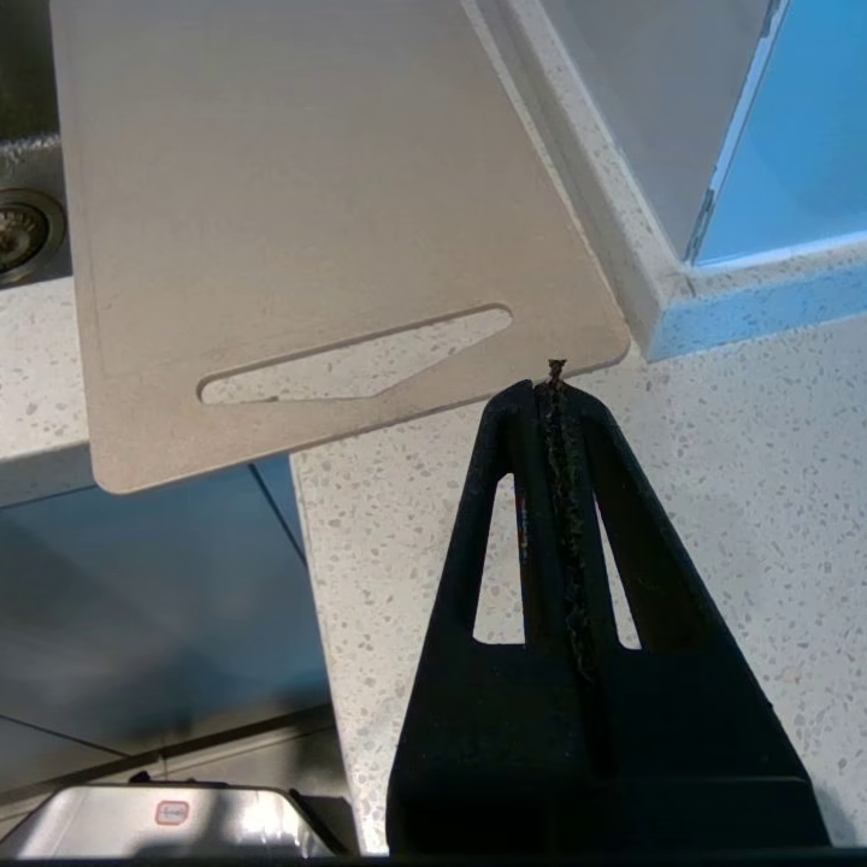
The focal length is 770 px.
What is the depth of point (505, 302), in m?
0.374
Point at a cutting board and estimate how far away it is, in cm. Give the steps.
Location: (314, 202)
Edges: (73, 248), (559, 196)
Apparent span = √((559 − 73)² + (248 − 196)²) = 489 px
Actual span ≈ 25.2 cm
Distance = focal length × actual span ÷ apparent span = 770 × 25.2 ÷ 489 = 39.7 cm
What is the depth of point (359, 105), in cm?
43.7
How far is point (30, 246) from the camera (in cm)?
68.6
